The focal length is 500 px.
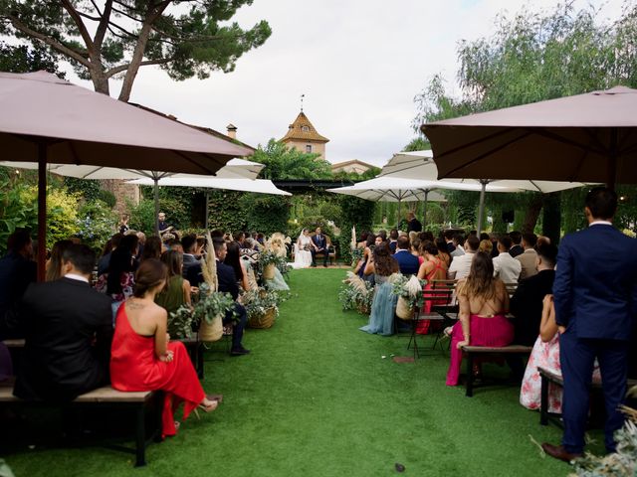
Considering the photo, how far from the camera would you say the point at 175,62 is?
19031 millimetres

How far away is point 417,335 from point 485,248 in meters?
1.90

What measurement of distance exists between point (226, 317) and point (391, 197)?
10.2m

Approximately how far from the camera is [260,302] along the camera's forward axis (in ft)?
24.7

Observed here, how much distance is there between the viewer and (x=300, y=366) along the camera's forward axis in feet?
19.2

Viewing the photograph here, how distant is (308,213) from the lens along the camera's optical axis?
70.2ft

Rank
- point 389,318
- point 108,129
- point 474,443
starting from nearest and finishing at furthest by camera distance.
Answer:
1. point 108,129
2. point 474,443
3. point 389,318

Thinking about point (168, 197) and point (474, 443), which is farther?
point (168, 197)

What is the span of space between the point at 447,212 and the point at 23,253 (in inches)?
1120

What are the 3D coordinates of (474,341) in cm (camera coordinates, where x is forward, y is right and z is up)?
(504, 157, -104)

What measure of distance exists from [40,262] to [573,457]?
441 cm

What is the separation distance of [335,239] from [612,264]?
628 inches

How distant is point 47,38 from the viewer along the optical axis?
17.0 metres

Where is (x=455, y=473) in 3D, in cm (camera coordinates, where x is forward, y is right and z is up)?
(349, 95, -164)

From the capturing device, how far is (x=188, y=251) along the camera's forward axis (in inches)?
246

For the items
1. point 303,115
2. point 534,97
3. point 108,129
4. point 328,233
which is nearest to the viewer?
point 108,129

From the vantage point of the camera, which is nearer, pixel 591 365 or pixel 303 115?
pixel 591 365

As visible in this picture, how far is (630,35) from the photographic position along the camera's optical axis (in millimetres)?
10797

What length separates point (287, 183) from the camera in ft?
67.1

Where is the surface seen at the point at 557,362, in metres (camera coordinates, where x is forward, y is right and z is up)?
(4.22, 2.02, -1.05)

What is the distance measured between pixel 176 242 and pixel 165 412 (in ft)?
12.7

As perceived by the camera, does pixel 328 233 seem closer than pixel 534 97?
No

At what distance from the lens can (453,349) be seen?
5.36 meters
